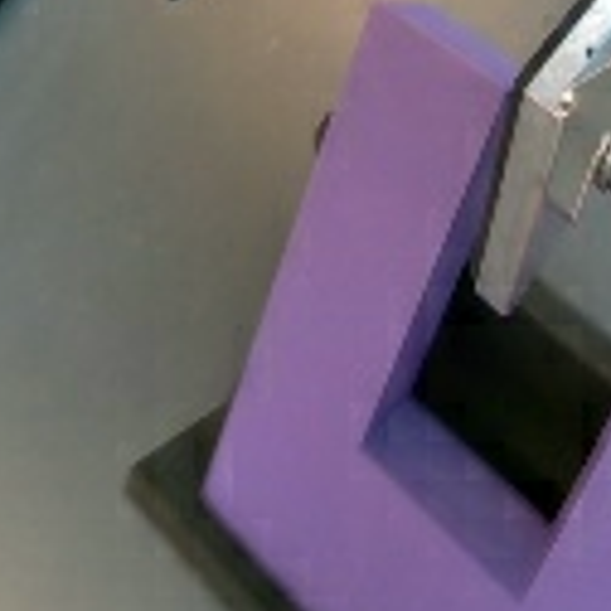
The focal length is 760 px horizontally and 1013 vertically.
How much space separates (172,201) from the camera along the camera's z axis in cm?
24.7

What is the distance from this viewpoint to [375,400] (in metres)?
0.16

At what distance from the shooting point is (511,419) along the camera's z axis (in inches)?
8.18

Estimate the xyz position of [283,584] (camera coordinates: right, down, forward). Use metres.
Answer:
(-0.005, 0.049, 0.180)

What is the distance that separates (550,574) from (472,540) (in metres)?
0.02

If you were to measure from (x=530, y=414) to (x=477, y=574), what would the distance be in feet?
0.19

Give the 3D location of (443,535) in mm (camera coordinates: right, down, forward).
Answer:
(28, 35, 158)

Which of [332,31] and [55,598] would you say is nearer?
[55,598]

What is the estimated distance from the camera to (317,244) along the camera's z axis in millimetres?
161

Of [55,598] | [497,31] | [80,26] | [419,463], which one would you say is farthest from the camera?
[80,26]

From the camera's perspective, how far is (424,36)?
0.467ft

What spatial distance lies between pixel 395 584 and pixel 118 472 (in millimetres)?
96

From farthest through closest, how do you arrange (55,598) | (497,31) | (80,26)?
1. (80,26)
2. (497,31)
3. (55,598)

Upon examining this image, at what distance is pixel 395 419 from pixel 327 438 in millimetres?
20

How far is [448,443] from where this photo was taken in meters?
0.18

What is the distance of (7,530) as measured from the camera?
0.23 meters

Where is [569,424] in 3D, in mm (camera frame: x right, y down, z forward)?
(66, 22, 191)

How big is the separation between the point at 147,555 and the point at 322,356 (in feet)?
0.28

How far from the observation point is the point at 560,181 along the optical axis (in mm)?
112

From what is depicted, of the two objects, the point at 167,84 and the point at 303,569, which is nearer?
the point at 303,569

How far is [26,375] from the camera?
0.778 feet

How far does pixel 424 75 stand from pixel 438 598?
8.1 cm

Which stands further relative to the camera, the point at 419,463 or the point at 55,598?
the point at 55,598
